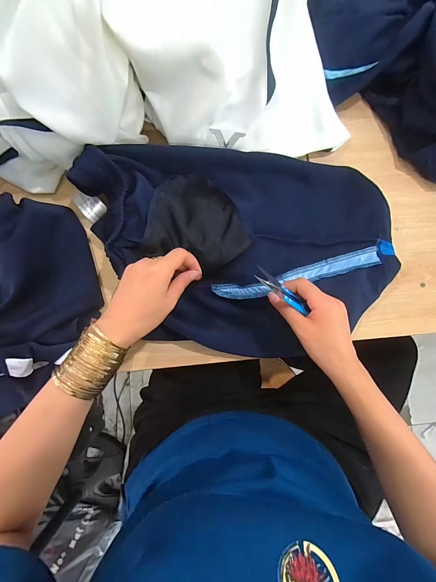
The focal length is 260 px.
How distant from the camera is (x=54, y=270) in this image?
0.343m

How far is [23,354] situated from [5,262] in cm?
11.1

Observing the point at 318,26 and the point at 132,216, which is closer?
the point at 132,216

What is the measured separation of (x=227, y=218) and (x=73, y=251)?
216 mm

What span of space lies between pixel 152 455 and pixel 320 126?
0.521m

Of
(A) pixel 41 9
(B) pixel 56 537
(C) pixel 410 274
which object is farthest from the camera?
(B) pixel 56 537

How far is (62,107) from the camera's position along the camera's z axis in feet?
0.914

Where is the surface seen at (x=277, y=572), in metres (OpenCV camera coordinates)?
(0.036, 0.171, 0.158)

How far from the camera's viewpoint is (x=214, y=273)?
1.165 ft

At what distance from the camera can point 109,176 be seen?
0.328 metres

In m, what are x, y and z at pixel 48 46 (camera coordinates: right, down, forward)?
(-0.164, -0.236, 0.252)

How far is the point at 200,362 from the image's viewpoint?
373 mm

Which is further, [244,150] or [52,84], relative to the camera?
[244,150]

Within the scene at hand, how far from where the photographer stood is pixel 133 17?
0.813ft

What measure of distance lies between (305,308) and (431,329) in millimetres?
225

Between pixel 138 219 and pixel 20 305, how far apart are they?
17.6 cm

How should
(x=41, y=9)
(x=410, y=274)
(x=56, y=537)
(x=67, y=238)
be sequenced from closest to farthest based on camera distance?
(x=41, y=9) → (x=67, y=238) → (x=410, y=274) → (x=56, y=537)

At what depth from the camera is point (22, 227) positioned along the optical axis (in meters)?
0.315

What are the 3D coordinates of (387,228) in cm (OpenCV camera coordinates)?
(25.0, -9.2, 38.3)

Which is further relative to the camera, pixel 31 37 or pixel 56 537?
pixel 56 537

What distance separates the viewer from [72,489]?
984 mm

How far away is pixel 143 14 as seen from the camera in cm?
25.1

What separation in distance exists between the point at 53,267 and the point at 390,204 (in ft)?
1.642
